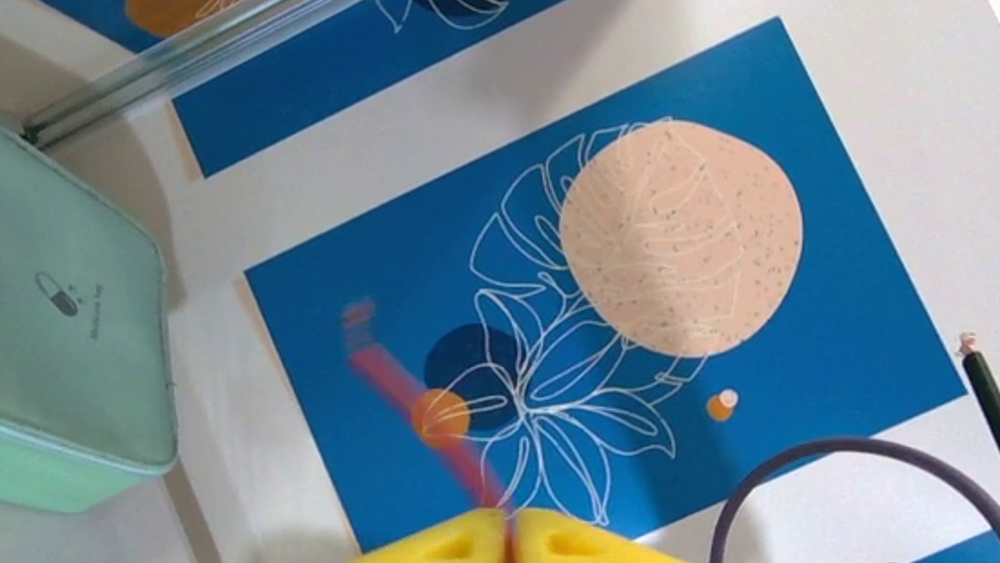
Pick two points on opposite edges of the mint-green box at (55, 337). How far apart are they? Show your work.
Real span ~ 29.0 cm
Endpoints: (24, 144), (83, 509)
Apparent span = sqrt((83 - 24)**2 + (509 - 144)**2) = 370 px
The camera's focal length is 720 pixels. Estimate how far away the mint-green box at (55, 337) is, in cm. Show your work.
Depth = focal length * real span / apparent span = 720 * 29.0 / 370 = 56.4 cm
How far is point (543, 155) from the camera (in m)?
0.734
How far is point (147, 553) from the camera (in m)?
0.626
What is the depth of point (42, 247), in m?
0.536
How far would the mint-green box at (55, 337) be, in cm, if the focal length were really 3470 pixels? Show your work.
Depth = focal length * real span / apparent span = 3470 * 29.0 / 370 = 272.0 cm
